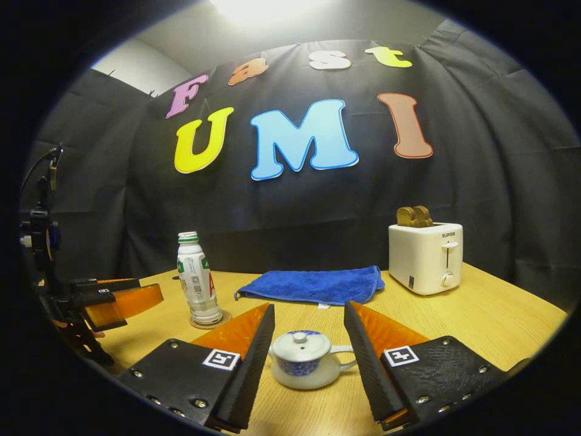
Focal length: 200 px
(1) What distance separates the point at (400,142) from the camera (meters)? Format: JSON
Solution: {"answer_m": 0.535}
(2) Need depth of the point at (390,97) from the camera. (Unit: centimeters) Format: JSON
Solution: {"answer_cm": 53.4}
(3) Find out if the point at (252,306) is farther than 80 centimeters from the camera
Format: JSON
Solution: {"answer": false}
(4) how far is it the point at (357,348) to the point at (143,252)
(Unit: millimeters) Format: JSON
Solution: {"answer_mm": 1025}
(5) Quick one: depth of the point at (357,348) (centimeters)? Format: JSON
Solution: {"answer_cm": 8.4}
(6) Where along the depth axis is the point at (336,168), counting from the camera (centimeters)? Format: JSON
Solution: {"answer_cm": 58.4}
